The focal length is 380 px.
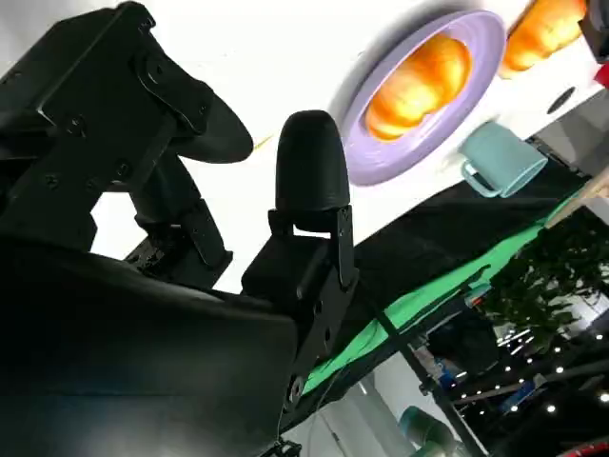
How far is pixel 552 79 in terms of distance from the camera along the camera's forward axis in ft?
1.803

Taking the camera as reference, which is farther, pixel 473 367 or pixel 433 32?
pixel 473 367

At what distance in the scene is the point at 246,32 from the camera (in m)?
0.224

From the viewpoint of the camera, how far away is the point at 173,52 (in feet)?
0.684

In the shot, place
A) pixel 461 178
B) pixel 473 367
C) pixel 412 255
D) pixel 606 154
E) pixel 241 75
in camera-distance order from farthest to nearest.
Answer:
pixel 473 367 > pixel 606 154 > pixel 412 255 > pixel 461 178 > pixel 241 75

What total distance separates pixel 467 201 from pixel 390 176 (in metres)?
0.646

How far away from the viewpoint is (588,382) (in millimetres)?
4406

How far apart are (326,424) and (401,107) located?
1.709 meters

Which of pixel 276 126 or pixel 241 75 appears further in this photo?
pixel 276 126

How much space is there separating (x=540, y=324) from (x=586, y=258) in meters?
0.683

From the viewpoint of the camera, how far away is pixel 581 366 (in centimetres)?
440.2

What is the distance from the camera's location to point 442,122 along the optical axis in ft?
1.388

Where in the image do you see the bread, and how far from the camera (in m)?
(419, 86), 0.306 m

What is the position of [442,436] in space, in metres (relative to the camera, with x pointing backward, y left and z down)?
(-1.158, -0.430, 0.642)

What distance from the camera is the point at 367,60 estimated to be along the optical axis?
298 millimetres

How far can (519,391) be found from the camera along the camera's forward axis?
4791mm

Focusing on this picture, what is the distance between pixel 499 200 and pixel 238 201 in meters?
0.861

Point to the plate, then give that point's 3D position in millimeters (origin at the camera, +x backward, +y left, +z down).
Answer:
[366, 167], at (-404, -67, -70)

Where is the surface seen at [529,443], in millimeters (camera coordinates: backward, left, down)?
(-4656, -2837, 2670)
